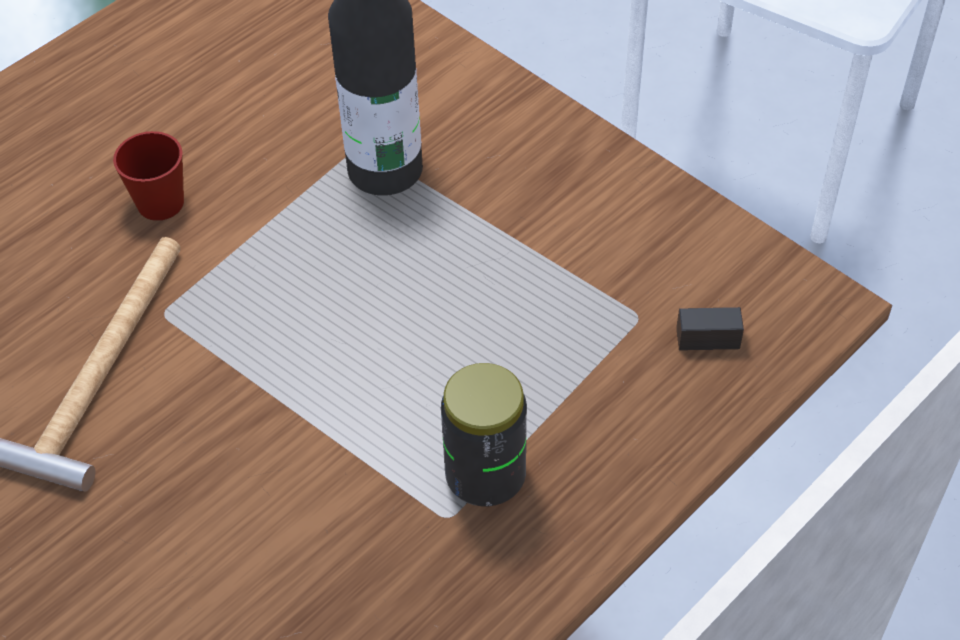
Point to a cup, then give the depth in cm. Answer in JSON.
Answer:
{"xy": [150, 164], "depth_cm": 173.0}

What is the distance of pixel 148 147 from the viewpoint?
1.714m

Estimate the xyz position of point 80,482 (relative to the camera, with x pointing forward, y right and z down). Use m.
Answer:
(1.491, -0.391, 0.159)

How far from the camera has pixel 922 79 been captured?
2762mm

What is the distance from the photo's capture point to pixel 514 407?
4.567 feet

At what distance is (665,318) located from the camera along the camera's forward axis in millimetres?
1628

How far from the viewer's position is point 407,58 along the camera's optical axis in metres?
1.603

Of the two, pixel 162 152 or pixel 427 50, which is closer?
pixel 162 152

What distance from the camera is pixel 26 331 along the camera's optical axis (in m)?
1.632

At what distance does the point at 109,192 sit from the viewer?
5.751 ft

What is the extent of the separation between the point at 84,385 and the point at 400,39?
1.579 feet

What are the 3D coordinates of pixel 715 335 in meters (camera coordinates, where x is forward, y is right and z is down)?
(1.580, 0.244, 0.016)

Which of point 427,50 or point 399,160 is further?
point 427,50

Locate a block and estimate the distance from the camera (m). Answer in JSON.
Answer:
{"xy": [709, 328], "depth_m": 1.573}

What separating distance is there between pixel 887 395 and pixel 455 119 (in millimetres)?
982

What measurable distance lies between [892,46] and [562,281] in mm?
1518

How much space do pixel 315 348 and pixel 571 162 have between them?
0.386 meters

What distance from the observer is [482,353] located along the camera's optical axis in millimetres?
1604

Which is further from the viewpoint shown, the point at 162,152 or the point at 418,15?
the point at 418,15
